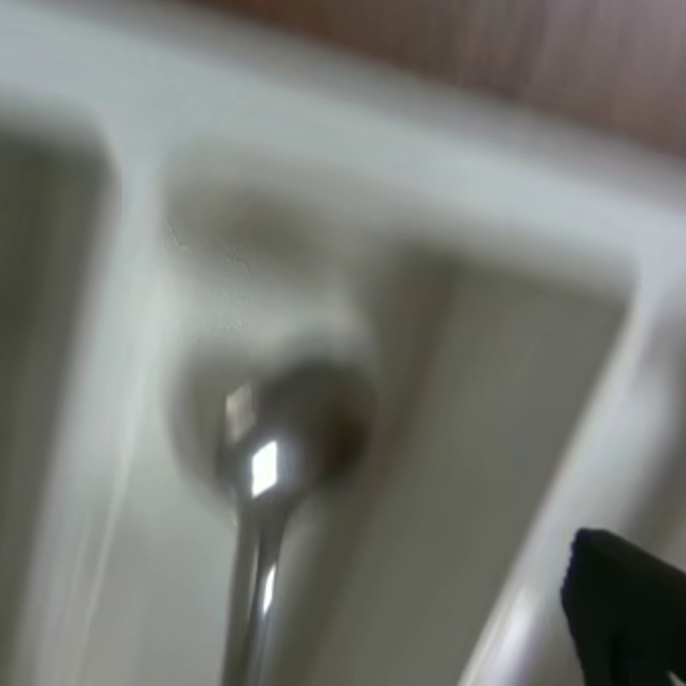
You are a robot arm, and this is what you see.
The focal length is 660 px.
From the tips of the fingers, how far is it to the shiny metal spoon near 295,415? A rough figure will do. 8 cm
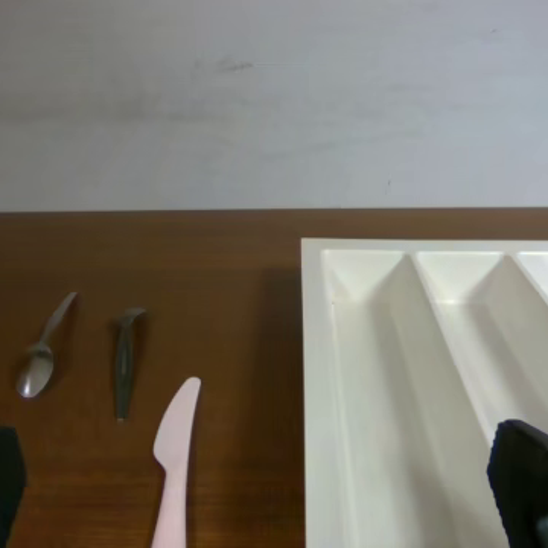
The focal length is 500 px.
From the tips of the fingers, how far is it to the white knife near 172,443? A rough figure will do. 23 cm
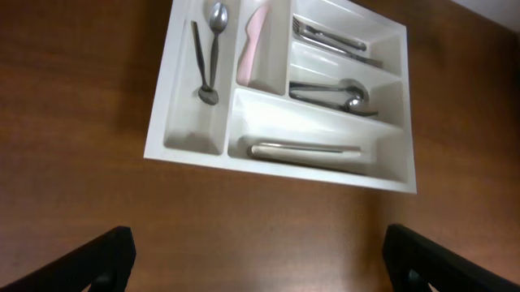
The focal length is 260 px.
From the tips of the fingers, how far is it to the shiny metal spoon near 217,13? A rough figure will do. 39 cm
